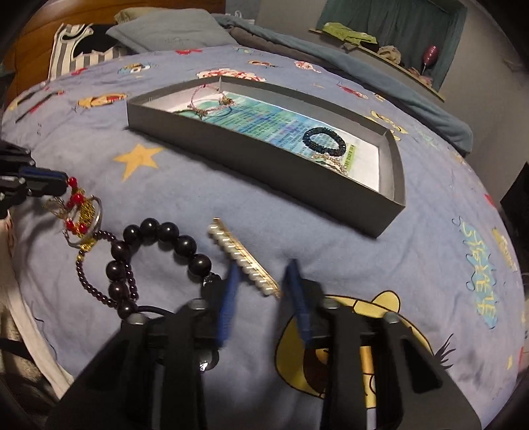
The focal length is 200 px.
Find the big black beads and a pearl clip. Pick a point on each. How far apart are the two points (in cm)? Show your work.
Big black beads: pixel (159, 245), depth ≈ 12.2 cm
Pearl clip: pixel (243, 258), depth ≈ 11.6 cm
Offset across the image ≈ 5.8 cm
Depth offset = 12.2 − 11.6 = 0.6 cm
Total distance = √(offset across the image² + depth offset²) = √(5.8² + 0.6²) = 5.8 cm
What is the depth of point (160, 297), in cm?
11.2
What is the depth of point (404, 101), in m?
0.757
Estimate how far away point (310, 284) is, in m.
0.094
